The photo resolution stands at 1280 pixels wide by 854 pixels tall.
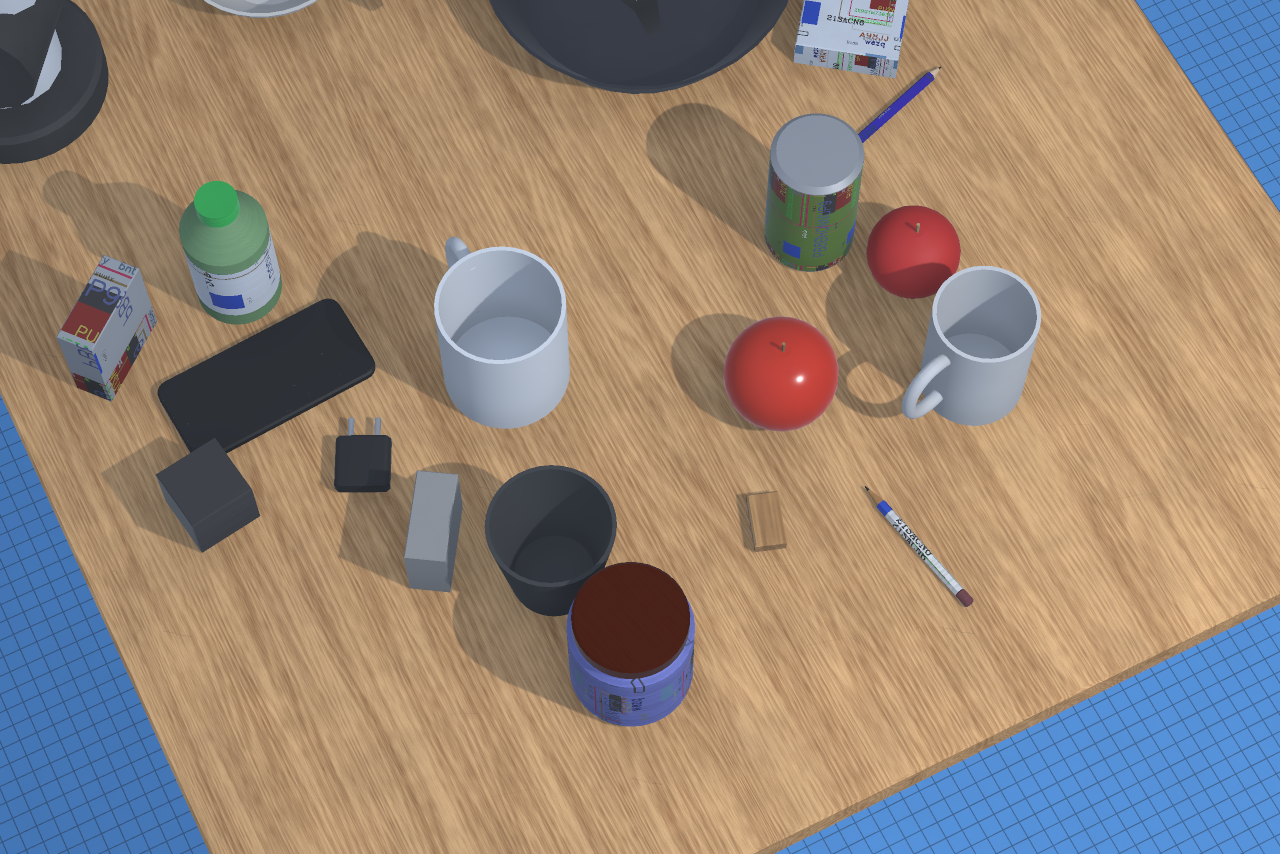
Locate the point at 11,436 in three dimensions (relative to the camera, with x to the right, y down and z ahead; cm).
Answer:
(-60.6, 0.9, 278.2)

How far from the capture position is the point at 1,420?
2.789m

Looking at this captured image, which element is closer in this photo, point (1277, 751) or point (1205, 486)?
point (1205, 486)

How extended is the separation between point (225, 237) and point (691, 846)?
52.9 centimetres

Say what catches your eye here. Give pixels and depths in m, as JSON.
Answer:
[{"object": "jar", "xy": [631, 644], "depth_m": 1.881}, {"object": "pencil", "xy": [921, 549], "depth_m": 2.013}]

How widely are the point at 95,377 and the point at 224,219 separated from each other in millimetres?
154

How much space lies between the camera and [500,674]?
1983 mm

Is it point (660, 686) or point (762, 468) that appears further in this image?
point (762, 468)

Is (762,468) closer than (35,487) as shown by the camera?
Yes

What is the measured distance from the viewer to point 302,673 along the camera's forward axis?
6.507ft

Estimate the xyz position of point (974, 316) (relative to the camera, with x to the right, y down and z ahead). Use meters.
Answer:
(0.239, -0.079, 2.063)

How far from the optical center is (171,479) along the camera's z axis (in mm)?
1992

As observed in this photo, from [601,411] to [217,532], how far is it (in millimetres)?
286

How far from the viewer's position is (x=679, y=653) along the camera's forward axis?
1889 mm

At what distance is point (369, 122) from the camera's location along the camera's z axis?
85.35 inches

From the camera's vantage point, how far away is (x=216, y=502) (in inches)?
78.13

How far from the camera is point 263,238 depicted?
2023 millimetres

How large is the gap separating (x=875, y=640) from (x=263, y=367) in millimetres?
480
